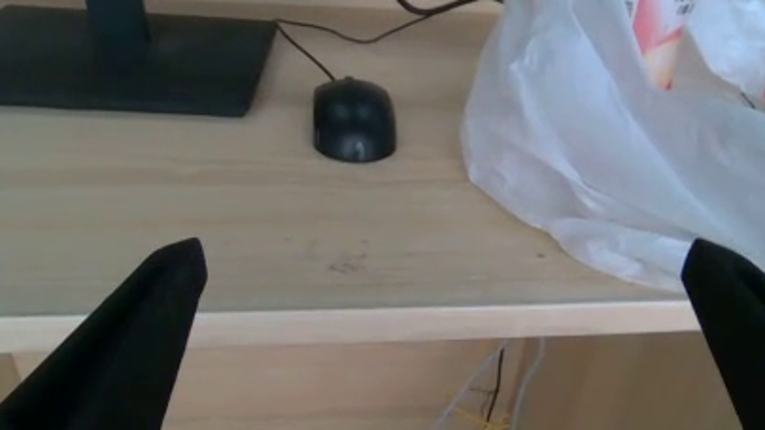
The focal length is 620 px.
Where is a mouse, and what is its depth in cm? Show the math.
Location: (352, 102)
Edges: (314, 120), (393, 120)
Apparent size = 393 - 314 = 79 px
Actual size ~ 4.8 cm
Depth = focal length * actual size / apparent size = 620 * 4.8 / 79 = 37.7 cm
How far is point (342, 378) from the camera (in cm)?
93.6
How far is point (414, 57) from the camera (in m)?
0.526
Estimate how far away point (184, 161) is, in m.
0.348
